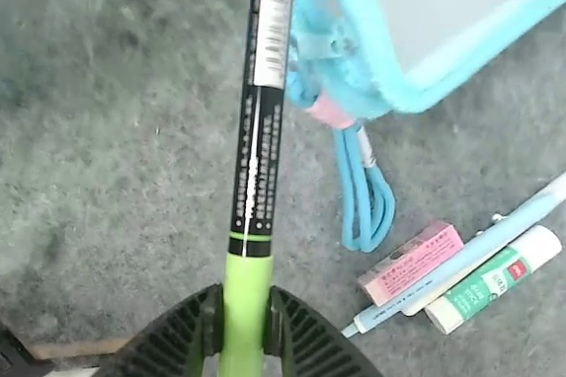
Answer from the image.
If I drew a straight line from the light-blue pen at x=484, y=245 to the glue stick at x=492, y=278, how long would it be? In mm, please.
Roughly 19 mm.
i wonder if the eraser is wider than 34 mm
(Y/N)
N.
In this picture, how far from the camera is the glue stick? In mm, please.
About 250 mm from the camera.
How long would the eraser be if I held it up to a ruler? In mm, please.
It measures roughly 61 mm.
